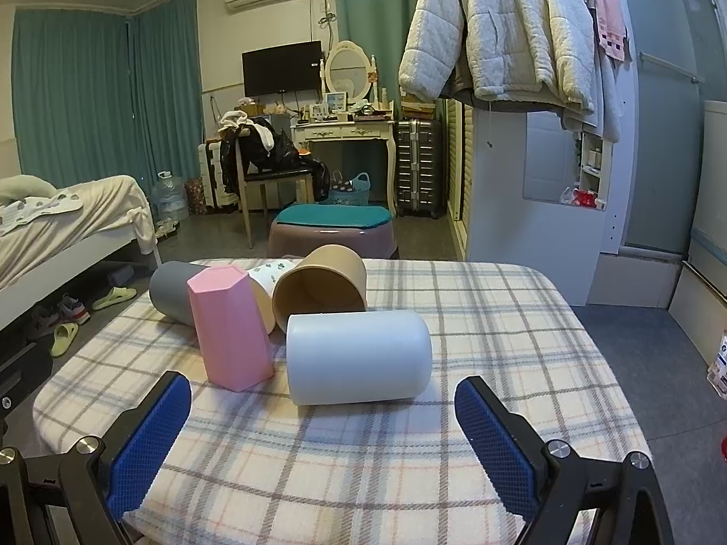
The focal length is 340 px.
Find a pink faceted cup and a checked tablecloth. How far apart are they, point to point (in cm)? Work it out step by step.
Pink faceted cup: at (230, 327), depth ~ 25.4 cm
Checked tablecloth: at (378, 460), depth ~ 20.3 cm
Difference in the image plane ~ 14.0 cm
Depth difference = 25.4 - 20.3 = 5.1 cm
Total distance = sqrt(difference in the image plane**2 + depth difference**2) = sqrt(14.0**2 + 5.1**2) = 14.9 cm
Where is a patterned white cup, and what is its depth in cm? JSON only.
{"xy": [265, 278], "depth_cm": 32.8}
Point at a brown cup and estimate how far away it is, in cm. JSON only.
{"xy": [322, 284], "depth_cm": 36.0}
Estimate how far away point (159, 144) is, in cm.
321.6
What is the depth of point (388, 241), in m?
0.832
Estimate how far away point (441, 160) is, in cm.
218.3
